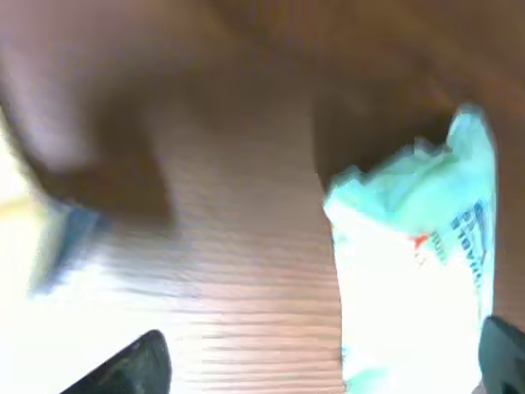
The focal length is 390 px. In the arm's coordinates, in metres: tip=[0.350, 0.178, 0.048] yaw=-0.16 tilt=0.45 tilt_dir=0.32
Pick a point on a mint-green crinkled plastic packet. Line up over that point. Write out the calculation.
Mint-green crinkled plastic packet: at (410, 211)
Going straight down, the gripper lands at: (257, 279)
Error right in the image ≈ 0.042 m
Error up in the image ≈ 0.029 m
Image right, in the arm's axes = (cos(yaw), sin(yaw)) = (cos(-0.16), sin(-0.16)) = (0.987, -0.159)
Image up, in the arm's axes = (-sin(yaw), cos(yaw)) = (0.159, 0.987)
Move = error right × image right + error up × image up = 0.042 × (0.987, -0.159) + 0.029 × (0.159, 0.987) = (0.046, 0.022) m
New position = tip + move = (0.350, 0.178) + (0.046, 0.022) = (0.396, 0.200) m
Length of the move = √(0.046² + 0.022²) = 0.051 m
Lined up already (within 0.02 m)? 0.051 ≥ 0.02, so no
